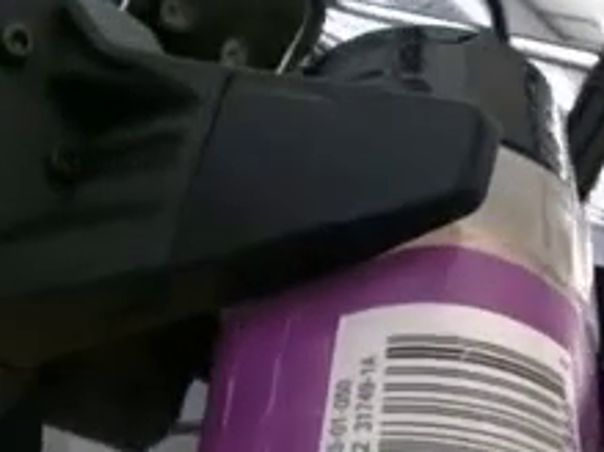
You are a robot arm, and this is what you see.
The depth of pixel (470, 42) is 0.129 metres.
Looking through the camera, pixel (288, 257) is about 0.108 metres away.
Taking depth into account, pixel (288, 257) and pixel (326, 279) are 0.005 metres apart.
Measured from the camera, pixel (28, 307) is 0.121 metres away.
Measured from the camera, pixel (575, 12) is 4.717 metres away.
Weighing pixel (497, 186) against pixel (51, 213) for camera distance, the nearer is pixel (497, 186).
The range from the camera to pixel (326, 279) is 0.107 metres.
The distance separating pixel (28, 307) and pixel (575, 12) is roughly 4.935 metres.
